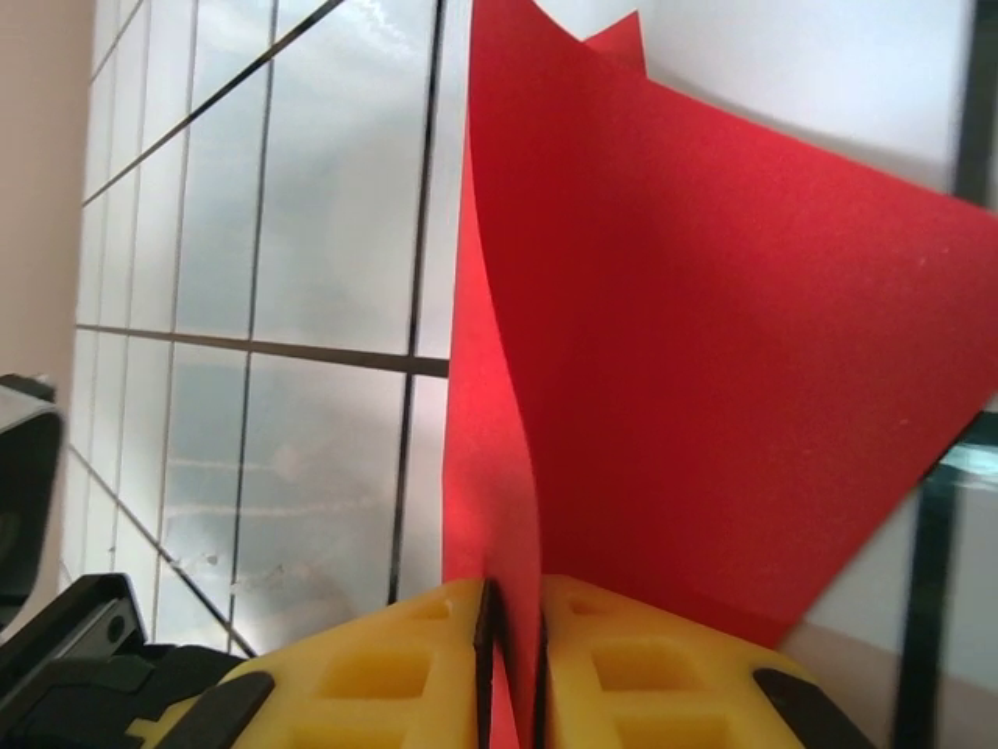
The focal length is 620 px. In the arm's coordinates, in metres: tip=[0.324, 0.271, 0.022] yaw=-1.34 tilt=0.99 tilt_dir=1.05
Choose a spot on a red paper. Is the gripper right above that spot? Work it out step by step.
Red paper: pixel (725, 331)
Spot straight below the gripper: (512, 608)
Gap right in the picture ≈ 0.034 m
Gap up in the picture ≈ 0.037 m
Picture right, in the arm's axes = (cos(yaw), sin(yaw)) = (cos(-1.34), sin(-1.34)) = (0.229, -0.973)
Picture up, in the arm's axes = (-sin(yaw), cos(yaw)) = (0.973, 0.229)
Move = gap right × picture right + gap up × picture up = 0.034 × (0.229, -0.973) + 0.037 × (0.973, 0.229) = (0.044, -0.025) m
New position = tip + move = (0.324, 0.271) + (0.044, -0.025) = (0.368, 0.246) m
Length of the move = √(0.044² + (-0.025)²) = 0.051 m
Lined up (within 0.02 m)? 0.051 ≥ 0.02, so no
